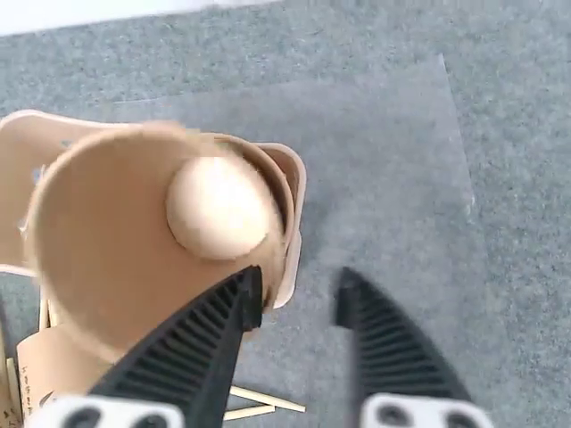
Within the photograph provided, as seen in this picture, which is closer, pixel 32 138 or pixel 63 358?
pixel 32 138

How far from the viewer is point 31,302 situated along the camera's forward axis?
1.087 ft

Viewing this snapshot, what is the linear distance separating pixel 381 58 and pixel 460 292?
226 mm

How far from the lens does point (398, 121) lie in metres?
0.37

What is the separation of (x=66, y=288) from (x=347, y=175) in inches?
10.09

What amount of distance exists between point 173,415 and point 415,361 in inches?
2.05

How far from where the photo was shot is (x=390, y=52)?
386 millimetres

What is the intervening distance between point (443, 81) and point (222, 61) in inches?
8.26

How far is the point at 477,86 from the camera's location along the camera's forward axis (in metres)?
0.38

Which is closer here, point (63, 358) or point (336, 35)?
point (63, 358)

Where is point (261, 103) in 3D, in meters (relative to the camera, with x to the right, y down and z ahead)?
(-0.031, -0.103, 0.374)

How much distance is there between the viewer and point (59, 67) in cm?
38.8

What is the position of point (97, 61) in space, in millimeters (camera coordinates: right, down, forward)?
(-190, -147, 389)

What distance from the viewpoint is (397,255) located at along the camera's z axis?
0.34 m

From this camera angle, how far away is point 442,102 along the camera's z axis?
0.37 meters

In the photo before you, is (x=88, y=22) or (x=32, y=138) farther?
(x=88, y=22)

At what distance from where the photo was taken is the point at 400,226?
13.48 inches

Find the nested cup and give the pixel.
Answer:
(152, 231)
